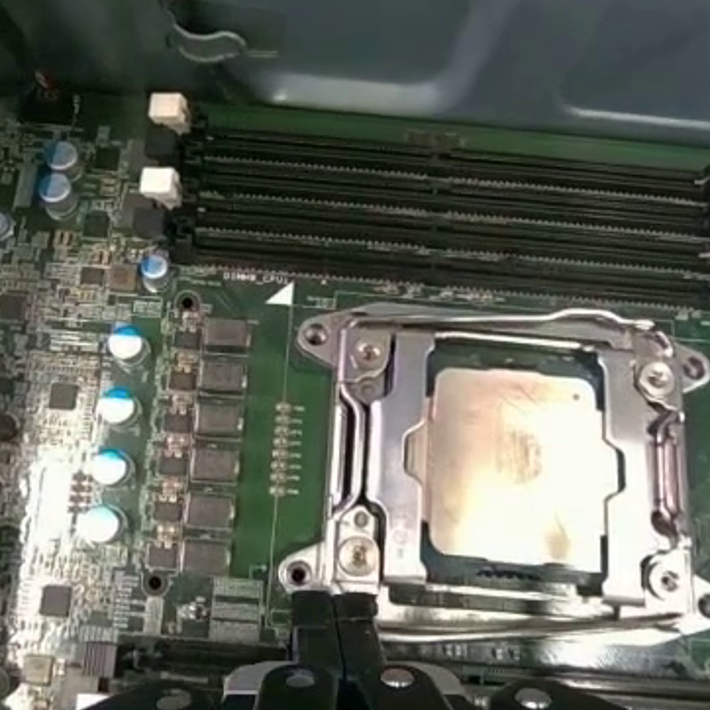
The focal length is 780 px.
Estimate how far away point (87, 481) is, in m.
0.18
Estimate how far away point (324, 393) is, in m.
0.19
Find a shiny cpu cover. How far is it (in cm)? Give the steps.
Location: (377, 438)
Endpoints: (504, 314), (504, 638)
Apparent size = 638 - 314 = 324 px
True size ≈ 7.5 cm
Depth = focal length * true size / apparent size = 780 * 7.5 / 324 = 18.1 cm
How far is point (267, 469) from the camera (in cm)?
18.1
